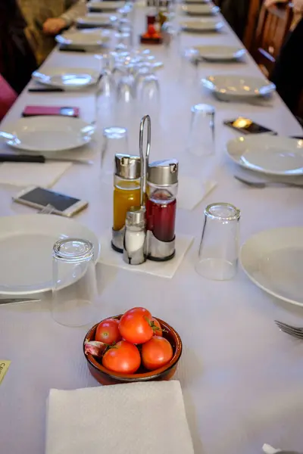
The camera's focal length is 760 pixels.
Prompt: Is the terracotta bowl's width under 6 inches? Return a boolean.
Response: true

Prompt: For a 1.1 inches opening, is the clear glass tumbler at (x=74, y=283) narrow enough? Return a boolean.
Response: false

Prompt: Is the glass shaker with metal top at (x=161, y=209) the larger one, or is the white dinner plate at (x=238, y=86)?
Response: the white dinner plate

Prompt: Whats the length of the smartphone at (x=50, y=199)
Response: 5.2 inches

Prompt: How much does the clear glass tumbler at (x=74, y=283) measure along its longest side?
Response: 5.0 inches

Prompt: Which one's nearer, the glass shaker with metal top at (x=161, y=209) or the terracotta bowl?
Response: the terracotta bowl

Prompt: Estimate the distance from the camera to the white paper napkin at (x=148, y=264).
Response: 48.0 inches

Prompt: Does the glass shaker with metal top at (x=161, y=209) measure less than 1 inch from side to side? Return a boolean.
Response: false

